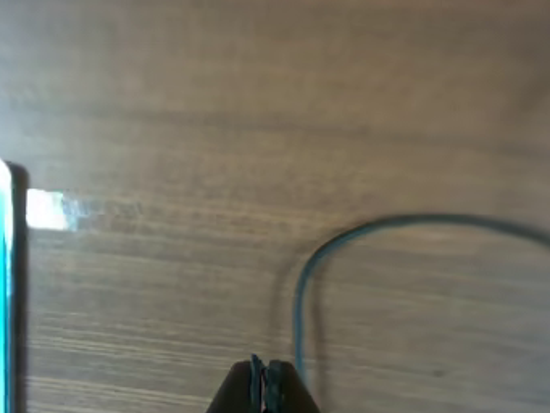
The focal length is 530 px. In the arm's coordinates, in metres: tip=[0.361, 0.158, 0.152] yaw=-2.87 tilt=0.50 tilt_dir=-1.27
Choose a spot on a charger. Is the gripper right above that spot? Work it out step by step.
Charger: pixel (308, 268)
Spot straight below the gripper: (271, 287)
Error right in the image ≈ 0.018 m
Error up in the image ≈ 0.009 m
Image right, in the arm's axes = (cos(yaw), sin(yaw)) = (cos(-2.87), sin(-2.87)) = (-0.963, -0.268)
Image up, in the arm's axes = (-sin(yaw), cos(yaw)) = (0.268, -0.963)
Move = error right * image right + error up * image up = 0.018 * (-0.963, -0.268) + 0.009 * (0.268, -0.963) = (-0.015, -0.013) m
Goal = tip + move = (0.361, 0.158) + (-0.015, -0.013) = (0.346, 0.145) m
Distance to move = sqrt((-0.015)^2 + (-0.013)^2) = 0.01985 m
Lined up (within 0.02 m)? 0.01985 < 0.02, so yes
